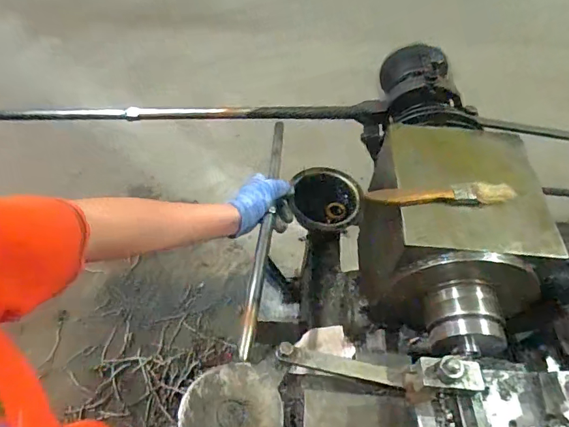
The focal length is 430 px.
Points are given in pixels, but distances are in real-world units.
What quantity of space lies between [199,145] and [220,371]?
1.270 feet

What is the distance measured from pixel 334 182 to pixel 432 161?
265 mm

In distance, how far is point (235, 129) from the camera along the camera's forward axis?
2.229ft

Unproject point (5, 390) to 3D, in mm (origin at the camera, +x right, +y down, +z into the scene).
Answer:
(-171, 108, 267)

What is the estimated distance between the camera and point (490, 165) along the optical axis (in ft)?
1.661

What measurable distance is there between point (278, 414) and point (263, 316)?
0.304 meters

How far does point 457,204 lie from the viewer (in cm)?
43.0

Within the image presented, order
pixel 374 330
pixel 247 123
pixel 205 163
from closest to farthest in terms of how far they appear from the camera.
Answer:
pixel 374 330, pixel 247 123, pixel 205 163

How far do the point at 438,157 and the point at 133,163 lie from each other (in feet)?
1.617

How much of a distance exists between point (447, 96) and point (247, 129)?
29.6 centimetres

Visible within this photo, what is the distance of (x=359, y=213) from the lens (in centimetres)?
71.6

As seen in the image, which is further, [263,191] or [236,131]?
[236,131]

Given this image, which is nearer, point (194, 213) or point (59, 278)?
point (59, 278)

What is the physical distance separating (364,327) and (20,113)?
592mm

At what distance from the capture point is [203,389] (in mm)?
434

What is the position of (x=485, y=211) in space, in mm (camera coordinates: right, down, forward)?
(197, -2, 427)

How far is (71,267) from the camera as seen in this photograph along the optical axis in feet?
1.155

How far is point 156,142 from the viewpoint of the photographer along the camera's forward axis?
0.703 metres

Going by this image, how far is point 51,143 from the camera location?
27.67 inches

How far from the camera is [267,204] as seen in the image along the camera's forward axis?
23.68 inches

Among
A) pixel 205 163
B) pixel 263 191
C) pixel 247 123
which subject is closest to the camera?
pixel 263 191

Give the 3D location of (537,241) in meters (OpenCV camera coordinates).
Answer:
(0.248, 0.028, 0.425)

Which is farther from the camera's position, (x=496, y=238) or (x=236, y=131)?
(x=236, y=131)
